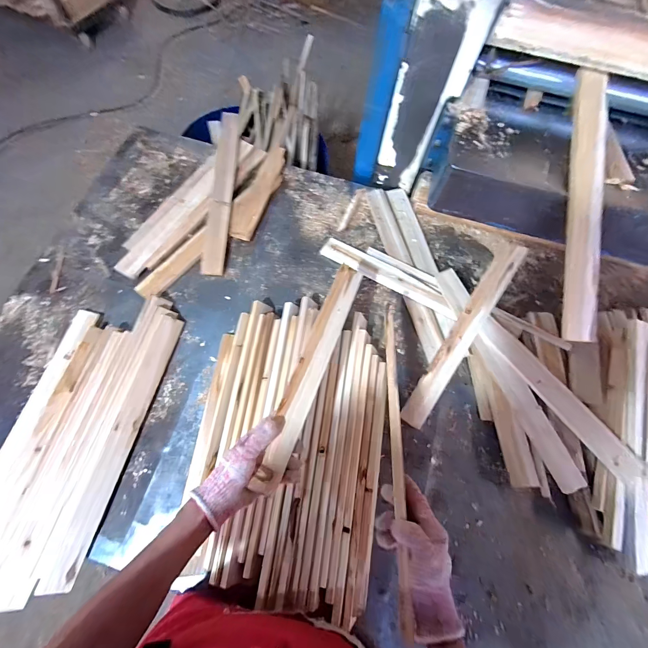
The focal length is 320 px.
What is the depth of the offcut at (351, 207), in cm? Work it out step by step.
Opposite edges: (363, 188), (340, 232)
Actual size ≈ 13.6 cm
Size in pixels = √((363 - 340)² + (232 - 188)²) = 50 px
Distance from the camera = focal length · actual size / size in pixels = 320 · 13.6 / 50 = 87.0 cm
